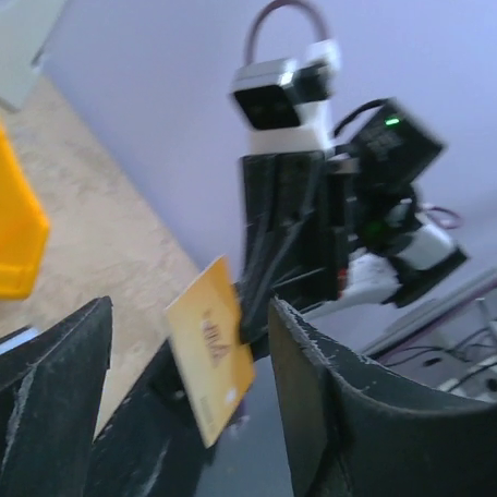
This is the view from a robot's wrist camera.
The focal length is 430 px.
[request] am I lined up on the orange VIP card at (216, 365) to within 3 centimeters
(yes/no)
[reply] no
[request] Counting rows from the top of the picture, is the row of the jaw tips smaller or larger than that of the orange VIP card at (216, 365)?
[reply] smaller
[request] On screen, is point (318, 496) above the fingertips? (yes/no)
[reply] no
